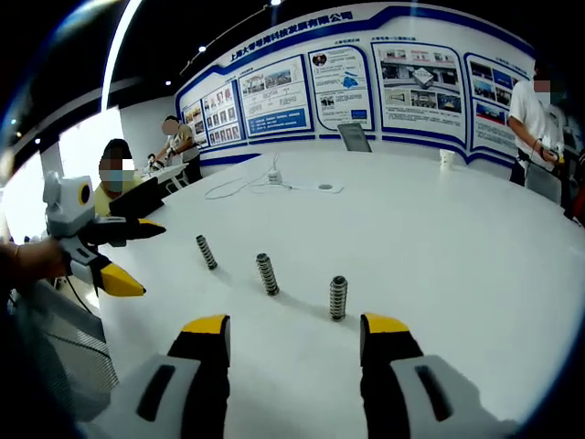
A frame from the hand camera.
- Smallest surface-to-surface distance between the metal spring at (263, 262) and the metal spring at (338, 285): 7.0 cm
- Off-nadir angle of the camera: 62 degrees
